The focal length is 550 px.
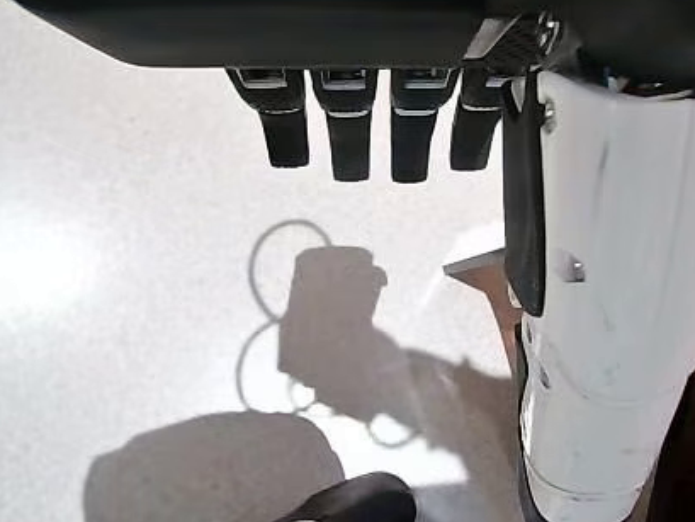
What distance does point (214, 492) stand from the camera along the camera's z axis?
54.7cm

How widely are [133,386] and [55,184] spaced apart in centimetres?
23.2

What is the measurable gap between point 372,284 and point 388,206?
91 millimetres

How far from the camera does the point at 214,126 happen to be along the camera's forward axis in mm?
629

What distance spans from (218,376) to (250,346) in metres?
0.042

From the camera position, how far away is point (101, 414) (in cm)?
55.8

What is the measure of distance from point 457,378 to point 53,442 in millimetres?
392

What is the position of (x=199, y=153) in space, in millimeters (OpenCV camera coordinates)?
(-164, -120, 621)

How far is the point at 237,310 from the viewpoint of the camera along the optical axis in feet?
1.912

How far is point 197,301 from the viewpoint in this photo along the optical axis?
0.583 metres

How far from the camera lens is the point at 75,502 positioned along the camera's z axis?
542 millimetres

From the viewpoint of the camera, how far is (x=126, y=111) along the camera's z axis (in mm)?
630

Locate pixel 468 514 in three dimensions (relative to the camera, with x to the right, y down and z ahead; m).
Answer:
(0.119, 0.246, 0.554)

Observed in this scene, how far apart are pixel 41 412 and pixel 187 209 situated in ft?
0.766

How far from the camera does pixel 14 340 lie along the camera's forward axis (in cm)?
57.1

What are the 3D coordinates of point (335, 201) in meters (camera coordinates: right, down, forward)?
(-0.013, -0.067, 0.615)

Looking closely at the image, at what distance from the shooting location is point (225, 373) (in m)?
0.569

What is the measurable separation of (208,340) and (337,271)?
5.80 inches
